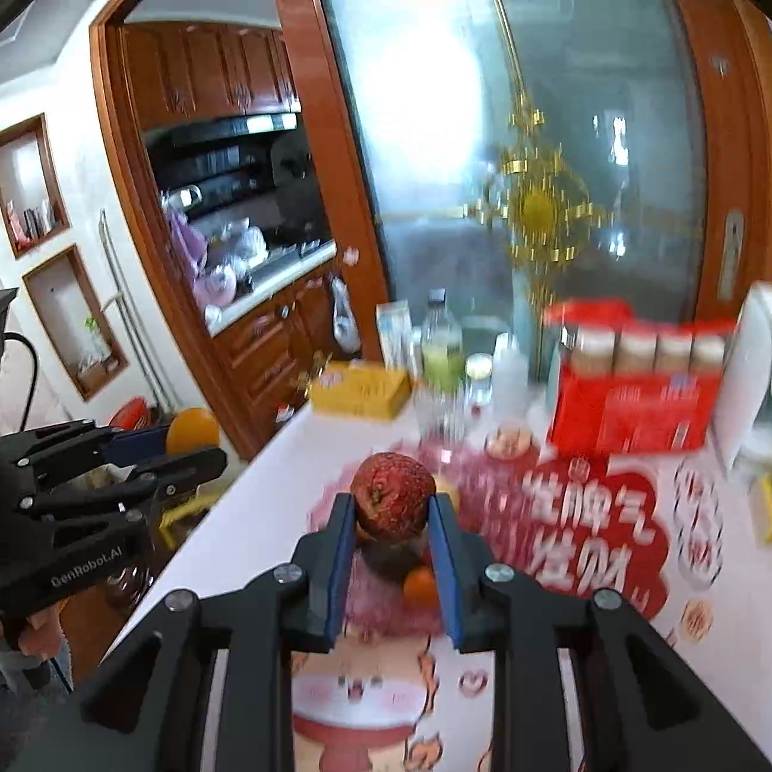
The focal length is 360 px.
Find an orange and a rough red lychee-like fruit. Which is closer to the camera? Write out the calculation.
Orange: pixel (193, 430), depth ≈ 17.2 cm
Rough red lychee-like fruit: pixel (391, 486), depth ≈ 11.5 cm
Compare the depths: 11.5 < 17.2
Closer to the camera: rough red lychee-like fruit
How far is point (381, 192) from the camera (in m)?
0.593
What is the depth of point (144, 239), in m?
0.868
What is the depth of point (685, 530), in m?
0.364
